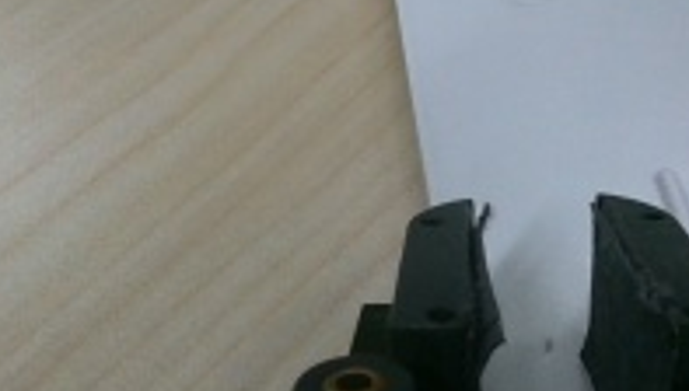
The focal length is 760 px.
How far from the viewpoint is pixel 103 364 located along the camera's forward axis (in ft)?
0.442

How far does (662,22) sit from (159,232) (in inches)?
3.93

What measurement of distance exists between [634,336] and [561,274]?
0.023 meters

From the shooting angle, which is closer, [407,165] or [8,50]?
[407,165]

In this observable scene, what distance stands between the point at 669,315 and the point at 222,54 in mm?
126

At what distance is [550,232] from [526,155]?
1.6 cm

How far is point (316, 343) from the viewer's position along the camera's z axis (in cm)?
13.0

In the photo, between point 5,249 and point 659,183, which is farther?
point 5,249

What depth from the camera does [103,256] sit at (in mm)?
147

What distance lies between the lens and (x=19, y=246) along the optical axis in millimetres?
151

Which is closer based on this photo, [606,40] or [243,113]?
[606,40]

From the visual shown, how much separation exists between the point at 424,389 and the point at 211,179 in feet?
0.297

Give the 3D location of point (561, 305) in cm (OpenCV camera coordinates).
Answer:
(2.8, 1.4, 9.6)

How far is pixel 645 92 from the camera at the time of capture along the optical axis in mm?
119

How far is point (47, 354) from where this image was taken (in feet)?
0.452

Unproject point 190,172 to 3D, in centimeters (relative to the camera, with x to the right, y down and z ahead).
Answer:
(-2.9, -0.4, 15.5)

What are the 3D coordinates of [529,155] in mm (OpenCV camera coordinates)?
(29, -6, 114)

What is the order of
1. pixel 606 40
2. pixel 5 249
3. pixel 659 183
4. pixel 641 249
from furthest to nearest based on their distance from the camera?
1. pixel 5 249
2. pixel 606 40
3. pixel 659 183
4. pixel 641 249

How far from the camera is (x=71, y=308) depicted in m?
0.142

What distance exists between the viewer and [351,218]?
0.469ft

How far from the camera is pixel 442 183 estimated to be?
115mm

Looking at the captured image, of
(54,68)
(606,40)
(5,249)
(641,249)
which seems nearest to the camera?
(641,249)
